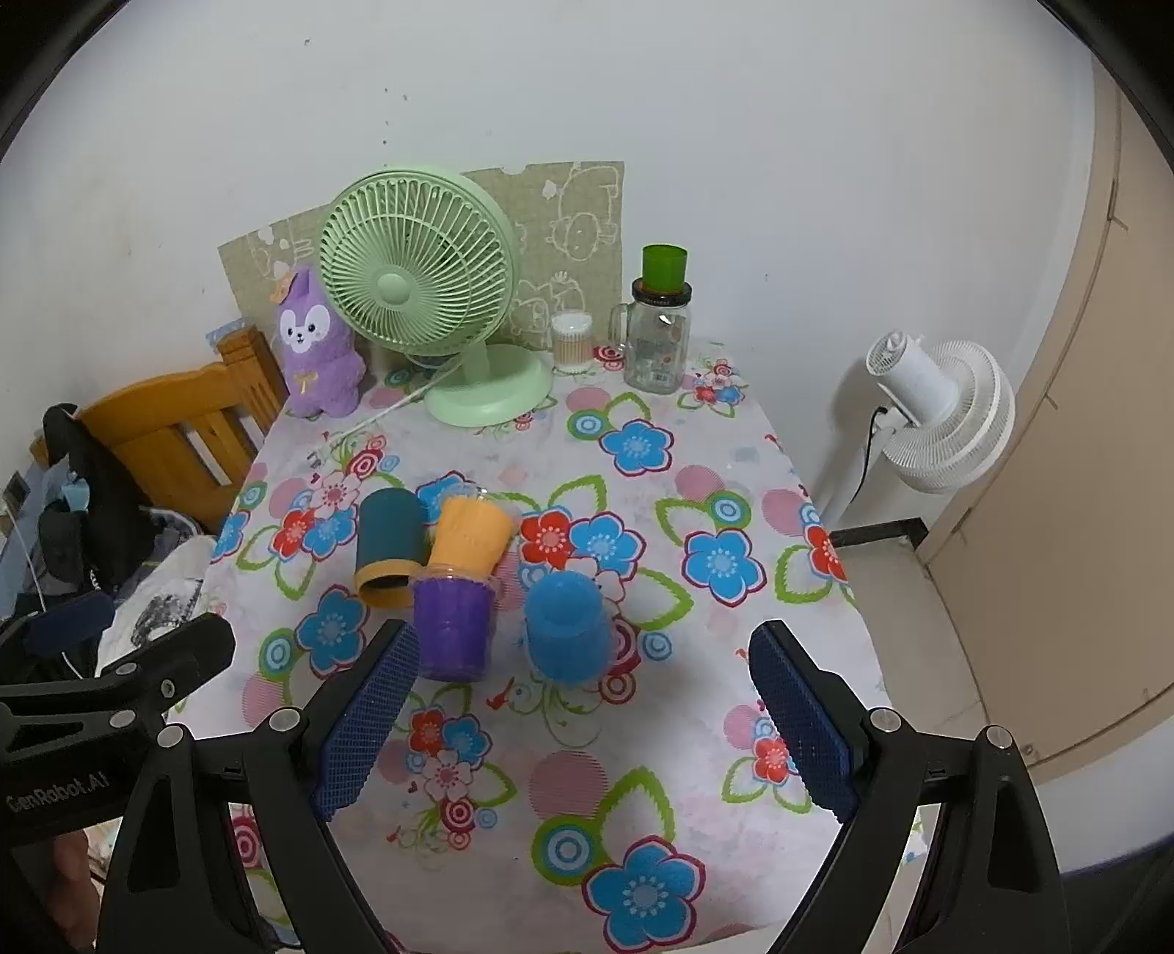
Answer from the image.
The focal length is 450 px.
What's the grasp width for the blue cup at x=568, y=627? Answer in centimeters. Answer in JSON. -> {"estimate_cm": 5.8}
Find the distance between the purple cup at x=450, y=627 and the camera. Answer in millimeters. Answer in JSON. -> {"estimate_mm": 313}
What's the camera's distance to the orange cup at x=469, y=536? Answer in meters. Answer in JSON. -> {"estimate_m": 0.365}
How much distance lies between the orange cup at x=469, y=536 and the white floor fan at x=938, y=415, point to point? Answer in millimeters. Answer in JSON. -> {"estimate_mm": 710}
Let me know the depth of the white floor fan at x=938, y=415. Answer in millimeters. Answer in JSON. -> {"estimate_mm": 552}
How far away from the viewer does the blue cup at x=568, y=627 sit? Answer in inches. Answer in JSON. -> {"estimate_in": 11.4}
